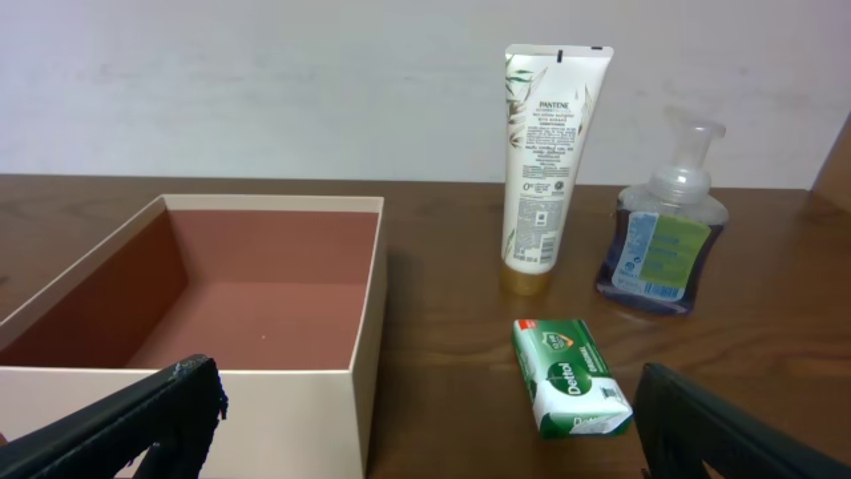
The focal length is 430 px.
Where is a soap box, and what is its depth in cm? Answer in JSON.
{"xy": [580, 406], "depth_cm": 26.2}
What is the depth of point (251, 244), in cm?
38.3
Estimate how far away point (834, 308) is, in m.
0.387
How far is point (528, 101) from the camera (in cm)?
32.4
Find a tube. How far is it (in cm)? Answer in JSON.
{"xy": [553, 73], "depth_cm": 31.5}
